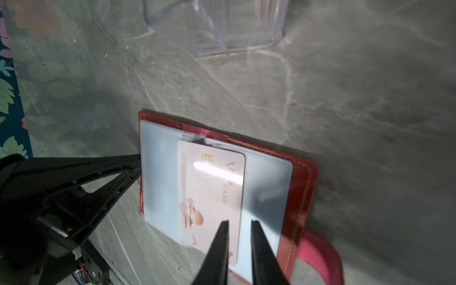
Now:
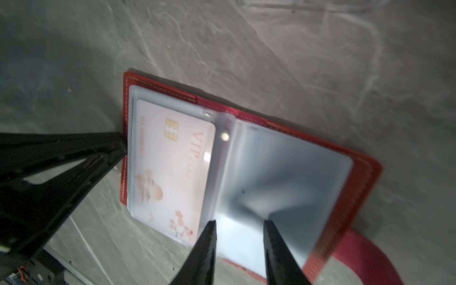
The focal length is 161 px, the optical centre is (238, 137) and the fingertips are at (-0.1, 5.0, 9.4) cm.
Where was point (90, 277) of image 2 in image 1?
[125, 276]
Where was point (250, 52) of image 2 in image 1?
[206, 86]
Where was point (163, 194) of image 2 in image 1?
[164, 200]
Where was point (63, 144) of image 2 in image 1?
[101, 163]
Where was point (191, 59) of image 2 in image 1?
[172, 96]
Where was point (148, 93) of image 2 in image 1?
[150, 124]
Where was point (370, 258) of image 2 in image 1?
[326, 258]
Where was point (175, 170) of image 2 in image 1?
[170, 180]
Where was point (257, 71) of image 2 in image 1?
[213, 99]
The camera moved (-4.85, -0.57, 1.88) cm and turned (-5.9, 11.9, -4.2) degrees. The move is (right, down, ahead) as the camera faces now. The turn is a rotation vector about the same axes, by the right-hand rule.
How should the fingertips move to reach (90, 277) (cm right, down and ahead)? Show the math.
In image 1: (125, 276)
Lens distortion: small
Corrected for the turn = (125, 276) rotated by (5.9, -11.9, 4.2) degrees = (68, 262)
Shift in x = 68 - 90 = -22 px
Pixels from centre = 68 - 238 = -170 px
Depth = (focal length * move right - pixels from centre * move ahead) / shift = (161 * (-4.85) - (-170) * 1.88) / (-22) = (-780.85 - (-319.6)) / (-22) = -461.25 / (-22) = 21.0 cm
Right of the camera ~ -19.4 cm
Down from the camera ~ 17.0 cm
Offset = (right, down, depth) - fingertips = (-19.4, 17.0, 21.0) - (-0.1, 5.0, 9.4) = (-19.3, 12.0, 11.6) cm
Between the fingers? no
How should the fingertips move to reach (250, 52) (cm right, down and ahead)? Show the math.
In image 1: (206, 86)
Lens distortion: small
Corrected for the turn = (206, 86) rotated by (5.9, -11.9, 4.2) degrees = (172, 59)
Shift in x = 172 - 250 = -78 px
Pixels from centre = 172 - 238 = -66 px
Depth = (focal length * move right - pixels from centre * move ahead) / shift = (161 * (-4.85) - (-66) * 1.88) / (-78) = (-780.85 - (-124.08)) / (-78) = -656.77 / (-78) = 8.4 cm
Right of the camera ~ 0.6 cm
Down from the camera ~ -4.2 cm
Offset = (right, down, depth) - fingertips = (0.6, -4.2, 8.4) - (-0.1, 5.0, 9.4) = (0.7, -9.2, -1.0) cm
Between the fingers? no
